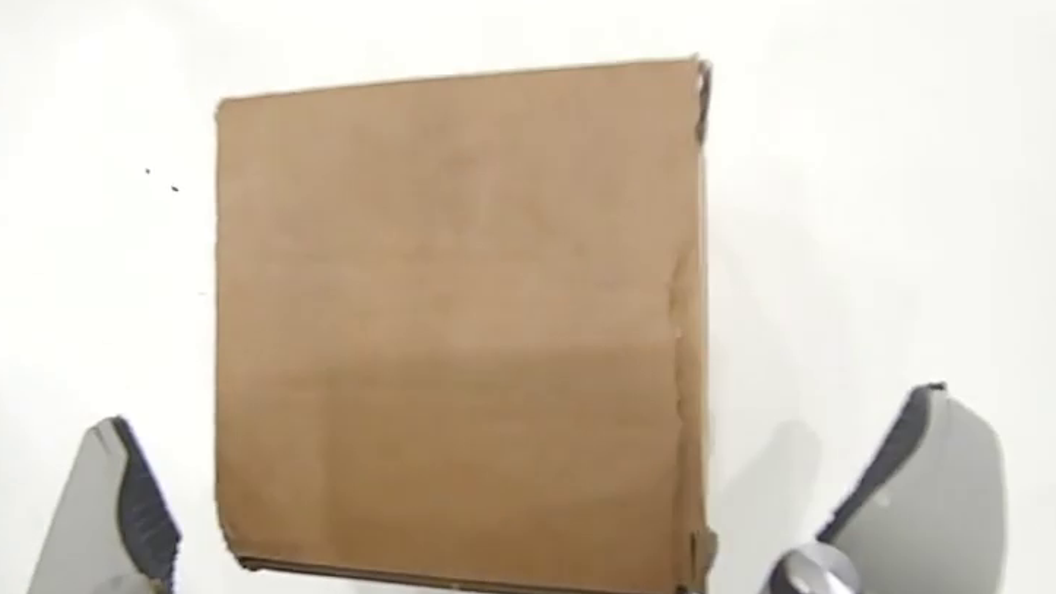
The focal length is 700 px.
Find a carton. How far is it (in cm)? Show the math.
Position in the image: (457, 332)
Edges: (461, 77), (465, 591)
Apparent size = sqrt((465 - 461)^2 + (591 - 77)^2) = 514 px
True size ≈ 8.0 cm
Distance from the camera = focal length * true size / apparent size = 700 * 8.0 / 514 = 10.9 cm
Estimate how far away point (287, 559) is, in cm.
11.5
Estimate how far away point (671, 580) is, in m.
0.103
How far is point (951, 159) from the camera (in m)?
0.172
